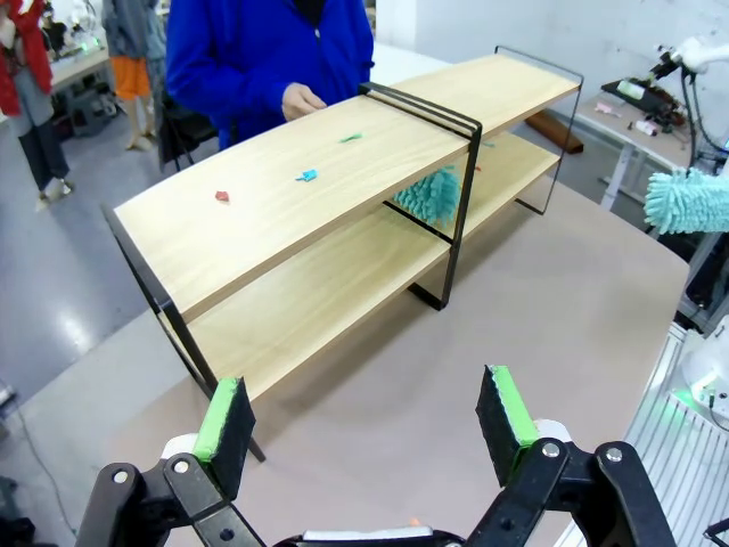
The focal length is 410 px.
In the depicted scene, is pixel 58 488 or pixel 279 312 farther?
pixel 58 488

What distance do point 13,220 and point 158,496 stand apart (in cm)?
355.9

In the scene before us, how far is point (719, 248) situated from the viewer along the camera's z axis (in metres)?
1.688

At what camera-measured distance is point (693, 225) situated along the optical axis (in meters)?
0.511

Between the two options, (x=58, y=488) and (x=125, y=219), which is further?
(x=58, y=488)

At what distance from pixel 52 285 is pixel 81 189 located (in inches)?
40.50

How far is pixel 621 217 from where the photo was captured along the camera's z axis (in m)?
2.337

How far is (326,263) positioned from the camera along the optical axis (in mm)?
598

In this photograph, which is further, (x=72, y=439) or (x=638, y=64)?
(x=638, y=64)

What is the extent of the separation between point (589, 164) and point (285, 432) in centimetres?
307.9

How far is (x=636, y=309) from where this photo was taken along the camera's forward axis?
28.90 inches

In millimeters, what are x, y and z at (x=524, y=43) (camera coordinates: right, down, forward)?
(1352, -1986, 2910)

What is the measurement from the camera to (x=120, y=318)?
1.785m

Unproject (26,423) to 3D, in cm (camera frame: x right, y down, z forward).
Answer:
(-154.3, 65.8, 134.9)

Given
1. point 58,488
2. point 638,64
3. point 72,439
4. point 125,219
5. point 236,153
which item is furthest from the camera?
point 638,64

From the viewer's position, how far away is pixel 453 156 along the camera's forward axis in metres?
0.476

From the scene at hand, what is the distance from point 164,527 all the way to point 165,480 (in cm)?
1.6

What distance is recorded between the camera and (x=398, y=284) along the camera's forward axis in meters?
0.572

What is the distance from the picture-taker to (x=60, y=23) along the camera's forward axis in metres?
2.603

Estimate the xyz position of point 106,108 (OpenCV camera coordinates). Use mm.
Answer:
(-2560, -1695, 3300)

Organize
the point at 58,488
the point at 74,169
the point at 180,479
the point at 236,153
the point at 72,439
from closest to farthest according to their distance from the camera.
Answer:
1. the point at 180,479
2. the point at 236,153
3. the point at 58,488
4. the point at 72,439
5. the point at 74,169

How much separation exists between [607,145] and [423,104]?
11.021 feet

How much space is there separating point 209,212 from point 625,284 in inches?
32.65
